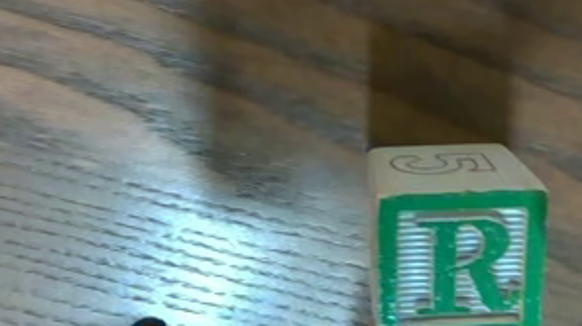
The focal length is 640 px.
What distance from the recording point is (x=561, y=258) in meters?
0.14

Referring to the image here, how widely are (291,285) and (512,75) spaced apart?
0.220ft

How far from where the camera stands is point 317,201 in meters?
0.14

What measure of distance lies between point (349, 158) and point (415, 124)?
0.052ft

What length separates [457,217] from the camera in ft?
0.35

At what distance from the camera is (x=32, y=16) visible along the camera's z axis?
0.435 ft

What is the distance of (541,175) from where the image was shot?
5.34 inches

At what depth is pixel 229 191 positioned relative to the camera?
14.1 centimetres

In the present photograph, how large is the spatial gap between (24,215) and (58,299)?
0.068ft

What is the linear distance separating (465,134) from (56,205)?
0.292 feet

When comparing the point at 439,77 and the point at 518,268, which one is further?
the point at 439,77

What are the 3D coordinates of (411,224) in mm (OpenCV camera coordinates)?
(21, 11, 108)

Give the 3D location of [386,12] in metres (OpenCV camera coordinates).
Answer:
(0.020, -0.031, 0.128)

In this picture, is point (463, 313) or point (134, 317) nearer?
point (463, 313)

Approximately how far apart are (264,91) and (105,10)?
35mm

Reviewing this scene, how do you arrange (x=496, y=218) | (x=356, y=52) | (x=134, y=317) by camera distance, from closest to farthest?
1. (x=496, y=218)
2. (x=356, y=52)
3. (x=134, y=317)

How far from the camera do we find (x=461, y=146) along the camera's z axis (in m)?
0.13

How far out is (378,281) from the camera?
0.11 meters

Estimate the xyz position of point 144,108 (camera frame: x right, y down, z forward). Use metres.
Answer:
(-0.030, -0.011, 0.137)

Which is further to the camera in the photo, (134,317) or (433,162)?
(134,317)

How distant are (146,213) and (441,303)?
0.07 metres

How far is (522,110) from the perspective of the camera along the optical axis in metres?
0.13

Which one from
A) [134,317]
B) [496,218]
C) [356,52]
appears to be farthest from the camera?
[134,317]
